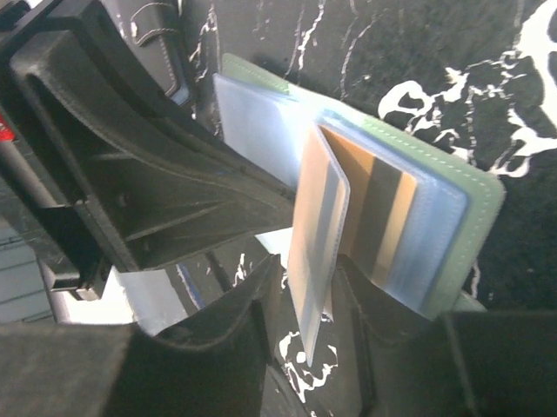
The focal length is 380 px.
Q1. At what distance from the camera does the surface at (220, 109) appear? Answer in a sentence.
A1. It's 20.3 centimeters away.

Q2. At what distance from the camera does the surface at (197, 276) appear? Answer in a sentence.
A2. It's 38.3 centimeters away.

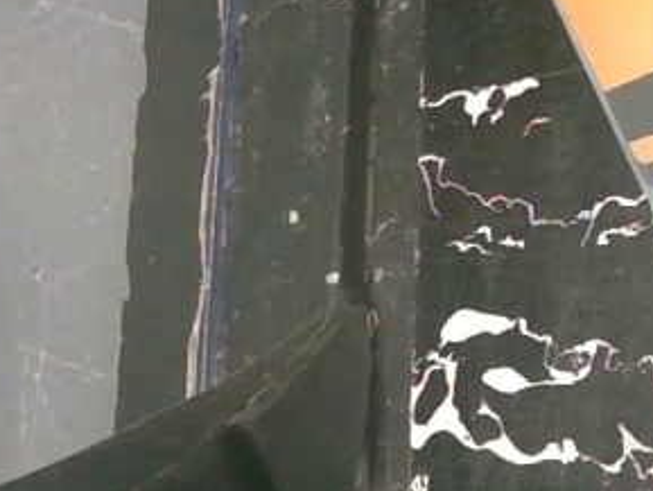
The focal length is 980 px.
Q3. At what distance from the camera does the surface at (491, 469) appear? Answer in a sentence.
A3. It's 26.2 centimeters away.

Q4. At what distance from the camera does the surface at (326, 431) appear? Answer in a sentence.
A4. It's 13.0 centimeters away.

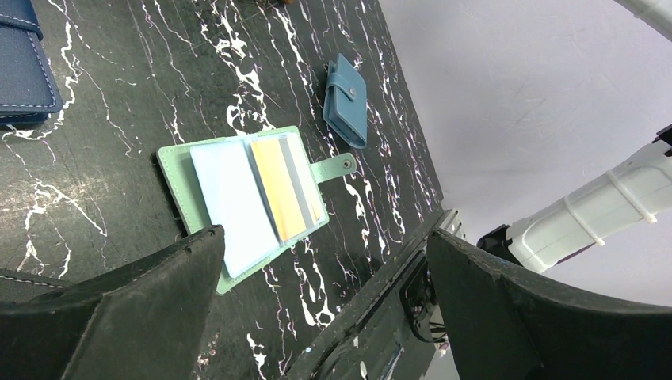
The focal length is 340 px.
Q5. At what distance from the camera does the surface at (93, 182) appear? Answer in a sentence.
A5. It's 18.6 centimeters away.

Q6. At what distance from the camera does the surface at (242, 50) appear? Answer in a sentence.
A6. It's 31.7 centimeters away.

